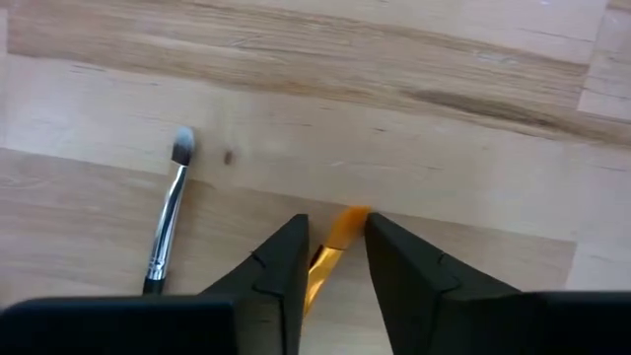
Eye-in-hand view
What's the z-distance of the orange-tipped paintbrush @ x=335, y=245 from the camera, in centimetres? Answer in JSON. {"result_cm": 10.6}
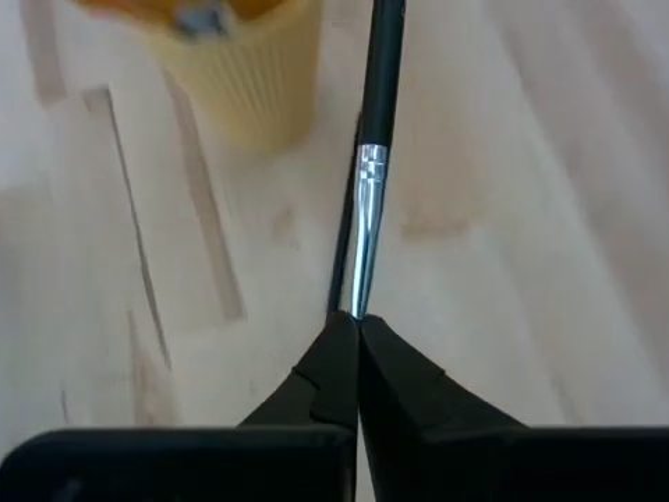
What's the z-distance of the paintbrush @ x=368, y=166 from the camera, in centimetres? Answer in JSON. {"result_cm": 10.5}
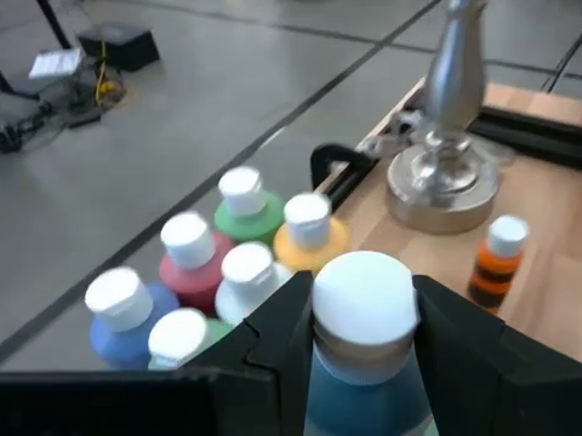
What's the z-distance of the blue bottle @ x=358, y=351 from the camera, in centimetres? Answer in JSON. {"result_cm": 8.3}
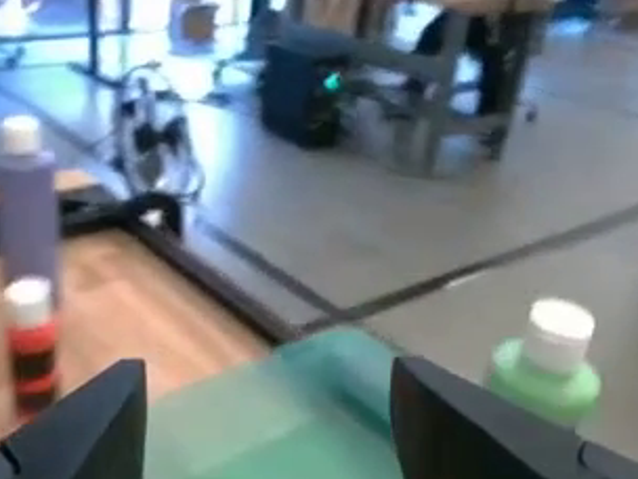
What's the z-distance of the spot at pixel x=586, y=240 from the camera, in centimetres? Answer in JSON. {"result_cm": 299.6}
